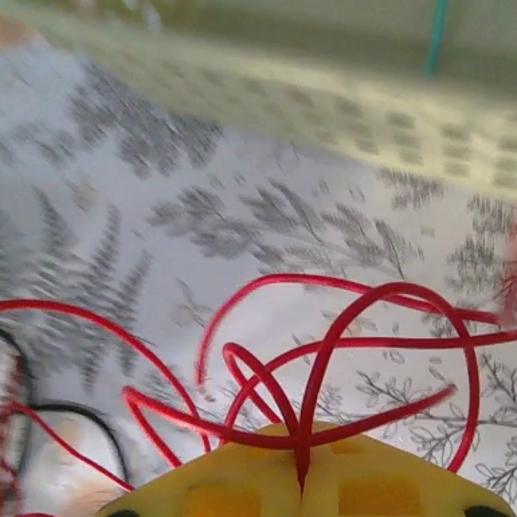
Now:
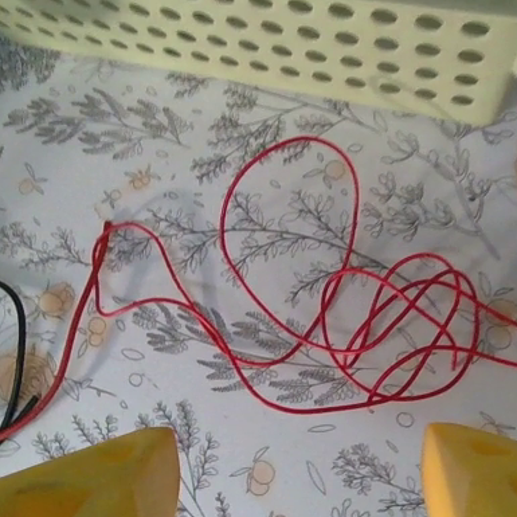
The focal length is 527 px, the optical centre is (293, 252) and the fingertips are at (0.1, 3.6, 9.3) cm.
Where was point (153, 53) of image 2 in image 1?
[378, 154]
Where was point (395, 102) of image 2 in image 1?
out of view
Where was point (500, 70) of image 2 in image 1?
out of view
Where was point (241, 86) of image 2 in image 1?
[494, 201]
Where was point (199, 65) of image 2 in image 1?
[445, 175]
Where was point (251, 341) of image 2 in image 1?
out of view
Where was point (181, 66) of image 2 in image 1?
[409, 168]
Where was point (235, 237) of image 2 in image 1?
[496, 434]
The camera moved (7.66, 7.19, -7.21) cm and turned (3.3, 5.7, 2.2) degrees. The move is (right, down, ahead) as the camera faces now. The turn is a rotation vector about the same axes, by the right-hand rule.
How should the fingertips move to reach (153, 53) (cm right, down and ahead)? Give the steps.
Same point in image 1: (378, 154)
Lens distortion: small
With the camera's turn undone = (378, 154) rotated by (-3.3, -5.7, -2.2) degrees = (321, 184)
Disparity in x = 321 − 153 = 168 px
Pixels from centre = 321 − 293 = 28 px
Depth = (focal length × move right − pixels from centre × move ahead) ÷ disparity = (527 × 7.66 − 28 × (-7.21)) ÷ 168 = (4036.82 − (-201.88)) ÷ 168 = 4238.7 ÷ 168 = 25.2 cm
Right of the camera = (x − centre x) × depth ÷ focal length = (153 − 293) × 25.2 ÷ 527 = -6.7 cm
Down from the camera = (y − centre y) × depth ÷ focal length = (53 − 252) × 25.2 ÷ 527 = -9.5 cm
Offset = (right, down, depth) − fingertips = (-6.7, -9.5, 25.2) − (0.1, 3.6, 9.3) = (-6.8, -13.1, 15.9) cm
Would closing now pinch that exact spot? no
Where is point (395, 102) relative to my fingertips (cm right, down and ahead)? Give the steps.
Same point in image 1: out of view, so can't triangulate
Estimated depth ≈ 22.7 cm
Right of the camera = (x − centre x) × depth ÷ focal length = (395 − 293) × 22.7 ÷ 527 = 4.4 cm
Down from the camera = (y − centre y) × depth ÷ focal length = (102 − 252) × 22.7 ÷ 527 = -6.5 cm
Offset = (right, down, depth) − fingertips = (4.4, -6.5, 22.7) − (0.1, 3.6, 9.3) = (4.3, -10.1, 13.4) cm
Would closing now pinch that exact spot? no
